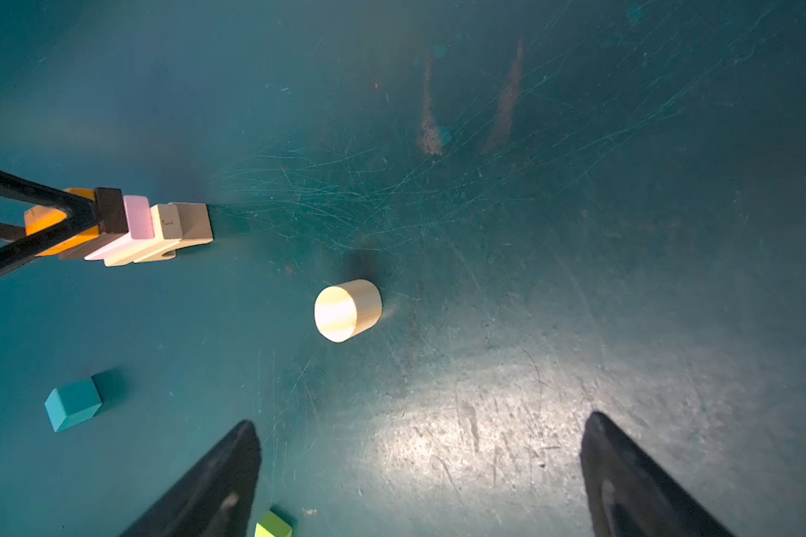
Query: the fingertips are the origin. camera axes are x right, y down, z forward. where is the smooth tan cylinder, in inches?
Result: (-1.3, -0.4, 4.4)
